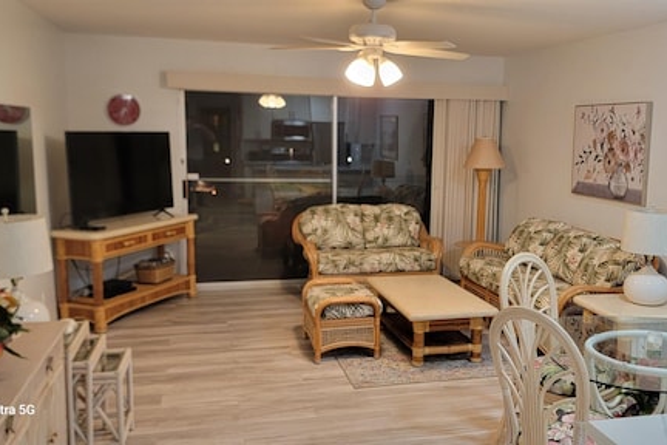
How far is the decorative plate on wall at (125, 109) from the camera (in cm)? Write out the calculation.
Endpoints: (105, 109), (141, 109)
Physical size ≈ 32.4 cm
Apparent size = 141 - 105 = 36 px
Focal length ≈ 630 px
Distance from the camera = focal length × physical size / apparent size = 630 × 32.4 / 36 = 567.0 cm
